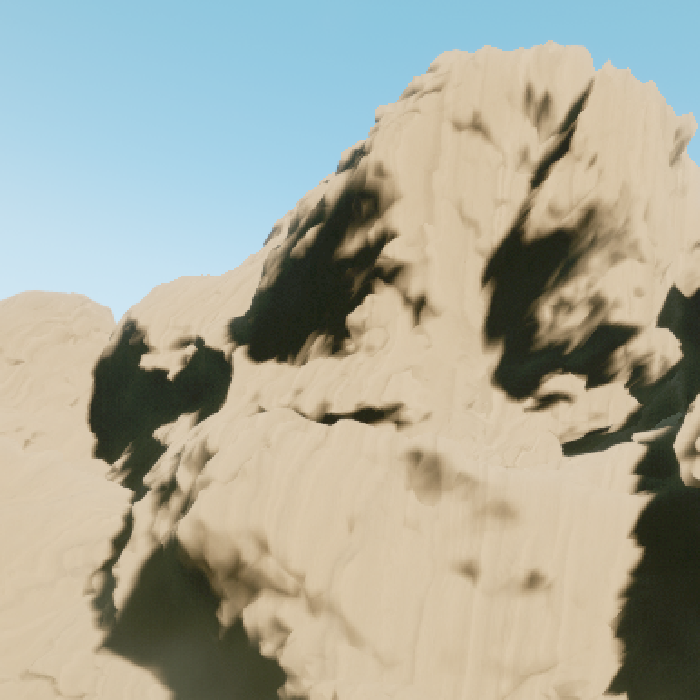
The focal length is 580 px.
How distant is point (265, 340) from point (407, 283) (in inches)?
369

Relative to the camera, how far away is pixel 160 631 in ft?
84.1

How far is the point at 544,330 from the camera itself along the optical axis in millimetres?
32317

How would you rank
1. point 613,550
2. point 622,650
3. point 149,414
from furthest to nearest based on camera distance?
point 149,414
point 613,550
point 622,650

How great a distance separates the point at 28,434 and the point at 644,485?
41.8 m

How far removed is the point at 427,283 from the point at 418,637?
15.7m

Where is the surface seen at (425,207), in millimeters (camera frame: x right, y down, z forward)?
(3708, -6550, 28249)

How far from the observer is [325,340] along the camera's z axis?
30013mm

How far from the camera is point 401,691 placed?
19381mm

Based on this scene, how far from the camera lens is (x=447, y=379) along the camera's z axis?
28.0m

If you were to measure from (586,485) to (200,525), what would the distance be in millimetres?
15713

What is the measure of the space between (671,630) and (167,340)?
120 ft

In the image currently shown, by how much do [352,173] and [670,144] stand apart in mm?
21994

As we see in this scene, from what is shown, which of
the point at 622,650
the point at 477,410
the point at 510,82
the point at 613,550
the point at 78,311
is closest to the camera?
the point at 622,650

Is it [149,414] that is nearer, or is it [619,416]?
[619,416]

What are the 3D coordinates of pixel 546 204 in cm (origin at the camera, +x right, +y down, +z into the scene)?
(971, -701, 2846)

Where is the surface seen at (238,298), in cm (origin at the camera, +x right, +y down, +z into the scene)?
(-775, -342, 4420)

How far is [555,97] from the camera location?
98.9 ft

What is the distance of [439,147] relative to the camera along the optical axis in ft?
95.1

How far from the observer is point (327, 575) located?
2091 cm

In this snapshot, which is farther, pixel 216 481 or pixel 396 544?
pixel 216 481

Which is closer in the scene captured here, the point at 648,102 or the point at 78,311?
the point at 648,102

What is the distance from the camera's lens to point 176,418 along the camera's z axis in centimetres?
3791
